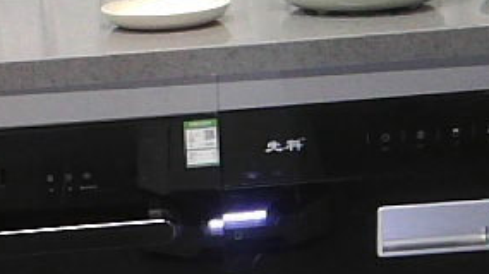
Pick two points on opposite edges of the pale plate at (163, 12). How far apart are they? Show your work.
Physical size ≈ 17.0 cm
Endpoints: (107, 17), (225, 7)
Size in pixels = √((225 - 107)² + (17 - 7)²) = 118 px
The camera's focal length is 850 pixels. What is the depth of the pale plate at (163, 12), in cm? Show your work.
Depth = focal length × physical size / size in pixels = 850 × 17.0 / 118 = 122.5 cm
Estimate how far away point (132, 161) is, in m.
1.131
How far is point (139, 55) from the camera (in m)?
1.081
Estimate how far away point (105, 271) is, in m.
1.167
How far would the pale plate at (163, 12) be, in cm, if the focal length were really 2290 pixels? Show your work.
Depth = focal length × physical size / size in pixels = 2290 × 17.0 / 118 = 329.9 cm
